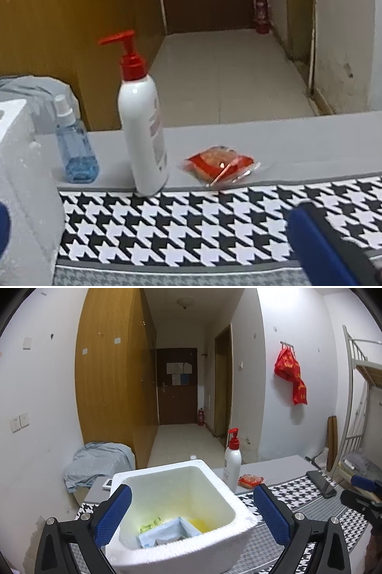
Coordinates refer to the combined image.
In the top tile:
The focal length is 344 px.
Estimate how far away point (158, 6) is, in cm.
363.4
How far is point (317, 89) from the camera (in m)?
1.98
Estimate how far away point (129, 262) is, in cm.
32.5
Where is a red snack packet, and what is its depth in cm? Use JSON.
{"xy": [220, 165], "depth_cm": 41.5}
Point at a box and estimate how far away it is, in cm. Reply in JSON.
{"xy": [13, 190], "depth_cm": 27.0}
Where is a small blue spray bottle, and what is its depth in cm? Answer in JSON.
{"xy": [76, 142], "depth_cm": 44.3}
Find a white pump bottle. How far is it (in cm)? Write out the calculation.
Position in the image: (143, 128)
Edge pixels: (119, 117), (160, 107)
Apparent span = √((160 − 119)² + (117 − 107)²) = 42 px
True span ≈ 4.8 cm
Distance = focal length × true span / apparent span = 344 × 4.8 / 42 = 39.3 cm
